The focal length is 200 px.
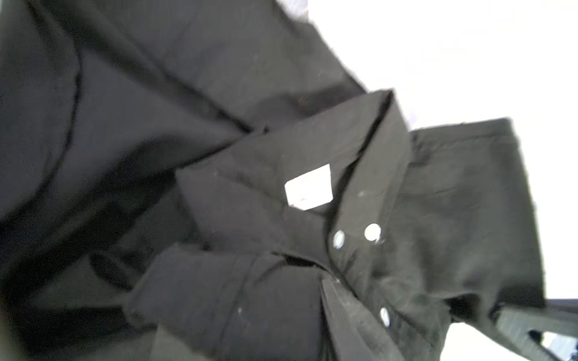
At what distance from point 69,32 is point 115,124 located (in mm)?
46

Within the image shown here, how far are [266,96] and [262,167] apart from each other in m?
0.045

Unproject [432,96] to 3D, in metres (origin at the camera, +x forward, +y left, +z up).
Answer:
(0.210, -0.148, 0.079)

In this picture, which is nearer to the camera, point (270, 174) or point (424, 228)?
point (270, 174)

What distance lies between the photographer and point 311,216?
0.453 feet

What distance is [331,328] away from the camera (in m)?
0.066

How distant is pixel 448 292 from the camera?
13.7 centimetres

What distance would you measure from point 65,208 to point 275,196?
0.315 ft

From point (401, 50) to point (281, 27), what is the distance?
12.4 cm

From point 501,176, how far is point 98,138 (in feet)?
0.737

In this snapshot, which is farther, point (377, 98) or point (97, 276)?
point (377, 98)

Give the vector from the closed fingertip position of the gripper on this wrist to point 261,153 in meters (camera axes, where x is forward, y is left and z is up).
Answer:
(0.022, 0.016, 0.063)

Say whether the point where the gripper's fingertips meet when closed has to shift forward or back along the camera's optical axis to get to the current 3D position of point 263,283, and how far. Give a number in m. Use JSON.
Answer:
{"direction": "back", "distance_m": 0.022}

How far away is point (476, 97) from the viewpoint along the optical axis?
0.235m

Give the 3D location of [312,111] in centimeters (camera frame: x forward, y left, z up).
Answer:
(14.3, -1.6, 4.4)

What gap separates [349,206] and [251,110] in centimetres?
8.9

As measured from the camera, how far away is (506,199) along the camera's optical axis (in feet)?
0.417

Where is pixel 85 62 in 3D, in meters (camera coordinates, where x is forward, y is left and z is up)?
(0.093, 0.095, 0.050)

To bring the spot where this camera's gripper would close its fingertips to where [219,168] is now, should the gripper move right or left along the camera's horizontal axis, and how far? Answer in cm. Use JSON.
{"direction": "left", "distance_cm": 3.7}

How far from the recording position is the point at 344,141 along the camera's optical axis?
0.136 meters

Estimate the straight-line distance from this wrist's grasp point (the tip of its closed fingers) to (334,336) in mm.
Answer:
35

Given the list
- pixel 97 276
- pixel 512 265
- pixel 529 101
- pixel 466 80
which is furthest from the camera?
pixel 529 101

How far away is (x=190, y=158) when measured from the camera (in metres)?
0.108

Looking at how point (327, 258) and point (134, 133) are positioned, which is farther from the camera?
point (327, 258)

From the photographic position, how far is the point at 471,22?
224 millimetres

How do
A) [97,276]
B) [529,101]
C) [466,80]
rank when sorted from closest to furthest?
1. [97,276]
2. [466,80]
3. [529,101]

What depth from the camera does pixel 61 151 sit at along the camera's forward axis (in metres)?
0.083
